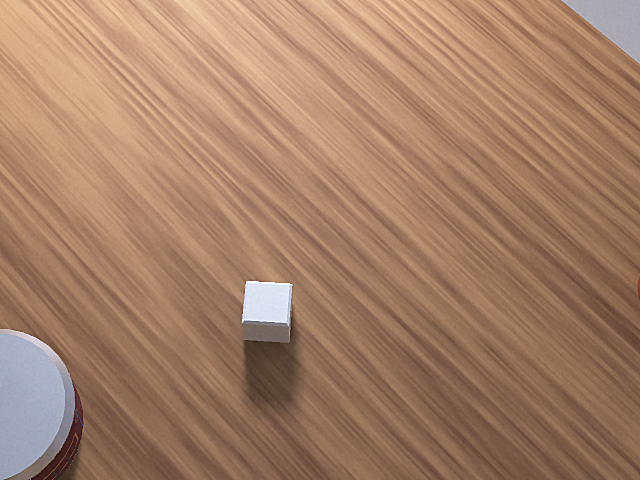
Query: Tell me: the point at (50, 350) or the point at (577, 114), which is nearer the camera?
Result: Should be the point at (50, 350).
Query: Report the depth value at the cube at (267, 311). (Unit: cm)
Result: That's 62.7 centimetres.
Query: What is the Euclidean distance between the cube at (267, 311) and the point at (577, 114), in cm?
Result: ~22.7 centimetres
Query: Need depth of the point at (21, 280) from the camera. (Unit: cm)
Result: Roughly 65.9 centimetres.
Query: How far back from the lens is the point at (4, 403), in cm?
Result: It's about 59.0 centimetres away.
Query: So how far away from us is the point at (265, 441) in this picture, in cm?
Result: The depth is 62.0 centimetres.
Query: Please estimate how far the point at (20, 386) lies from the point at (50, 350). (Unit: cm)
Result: The distance is about 2.4 centimetres.
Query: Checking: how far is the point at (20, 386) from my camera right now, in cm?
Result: 59.4 centimetres from the camera.
